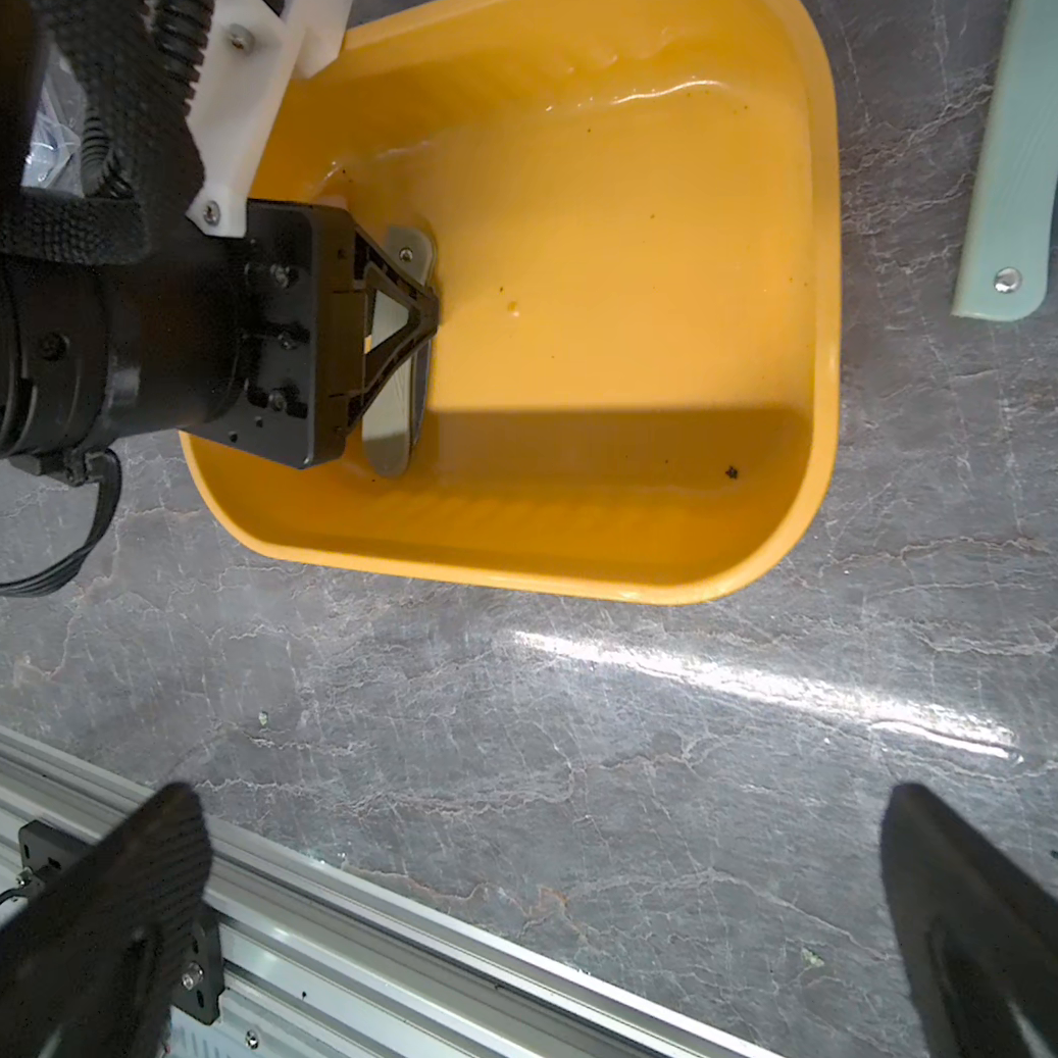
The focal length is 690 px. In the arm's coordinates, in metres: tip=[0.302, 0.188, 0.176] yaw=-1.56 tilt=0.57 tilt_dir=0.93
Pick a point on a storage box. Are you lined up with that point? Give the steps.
Storage box: at (708, 567)
Where the gripper would land: (712, 588)
Offset right in the image ~ -0.003 m
Offset up in the image ~ 0.002 m
Image right, in the arm's axes = (cos(yaw), sin(yaw)) = (cos(-1.56), sin(-1.56)) = (0.011, -1.000)
Image up, in the arm's axes = (-sin(yaw), cos(yaw)) = (1.000, 0.011)
Move = offset right * image right + offset up * image up = -0.003 * (0.011, -1.000) + 0.002 * (1.000, 0.011) = (0.002, 0.003) m
Target = tip + move = (0.302, 0.188) + (0.002, 0.003) = (0.304, 0.191) m
Distance to move = sqrt(0.002**2 + 0.003**2) = 0.004 m
Lined up (within 0.02 m)? 0.004 < 0.02, so yes
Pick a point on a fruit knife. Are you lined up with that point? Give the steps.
Fruit knife: at (390, 450)
Where the gripper would land: (712, 588)
Offset right in the image ~ -0.154 m
Offset up in the image ~ 0.016 m
Image right, in the arm's axes = (cos(yaw), sin(yaw)) = (cos(-1.56), sin(-1.56)) = (0.011, -1.000)
Image up, in the arm's axes = (-sin(yaw), cos(yaw)) = (1.000, 0.011)
Move = offset right * image right + offset up * image up = -0.154 * (0.011, -1.000) + 0.016 * (1.000, 0.011) = (0.014, 0.154) m
Target = tip + move = (0.302, 0.188) + (0.014, 0.154) = (0.316, 0.342) m
Distance to move = sqrt(0.014**2 + 0.154**2) = 0.155 m
Lined up (within 0.02 m)? 0.155 >= 0.02, so no
